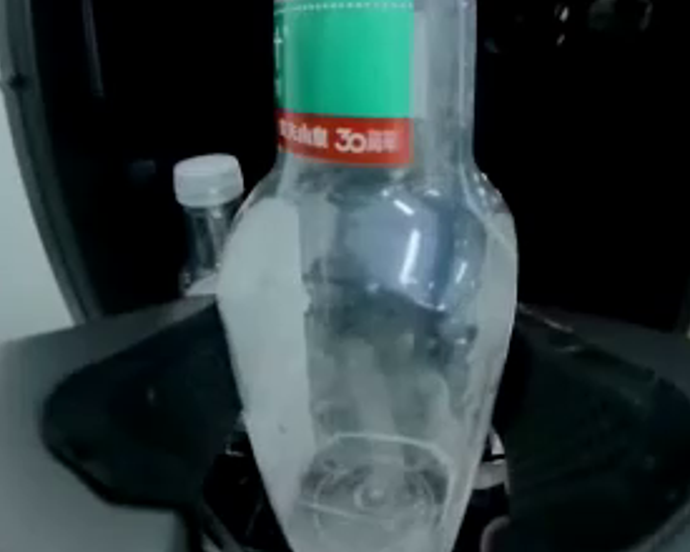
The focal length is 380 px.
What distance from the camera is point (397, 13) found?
0.050 metres

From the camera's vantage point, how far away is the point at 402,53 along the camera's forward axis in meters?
0.054

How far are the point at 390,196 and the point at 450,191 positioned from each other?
0.038 feet

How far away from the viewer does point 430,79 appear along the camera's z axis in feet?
0.188

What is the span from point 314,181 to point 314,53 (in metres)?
0.023

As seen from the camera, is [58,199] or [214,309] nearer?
[214,309]

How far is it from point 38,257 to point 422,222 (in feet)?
2.124

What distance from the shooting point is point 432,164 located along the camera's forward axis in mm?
64

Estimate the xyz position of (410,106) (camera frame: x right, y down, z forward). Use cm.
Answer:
(1.1, -2.8, 5.9)

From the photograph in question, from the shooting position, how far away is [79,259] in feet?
0.694

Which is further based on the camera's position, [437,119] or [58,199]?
[58,199]

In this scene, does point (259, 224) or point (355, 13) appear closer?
point (355, 13)

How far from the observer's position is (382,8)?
0.164 feet

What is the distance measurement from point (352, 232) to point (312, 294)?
13 millimetres

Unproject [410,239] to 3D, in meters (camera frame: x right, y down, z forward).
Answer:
(0.011, -0.006, 0.064)

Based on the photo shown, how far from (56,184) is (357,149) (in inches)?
8.14

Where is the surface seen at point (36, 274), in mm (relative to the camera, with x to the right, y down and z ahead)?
(-461, 35, 515)

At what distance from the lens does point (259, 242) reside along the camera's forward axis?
72 millimetres

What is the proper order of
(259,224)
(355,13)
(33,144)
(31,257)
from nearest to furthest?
(355,13), (259,224), (33,144), (31,257)

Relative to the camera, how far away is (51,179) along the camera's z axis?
0.184 meters

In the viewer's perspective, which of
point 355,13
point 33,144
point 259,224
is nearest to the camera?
point 355,13

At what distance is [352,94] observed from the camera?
0.188ft
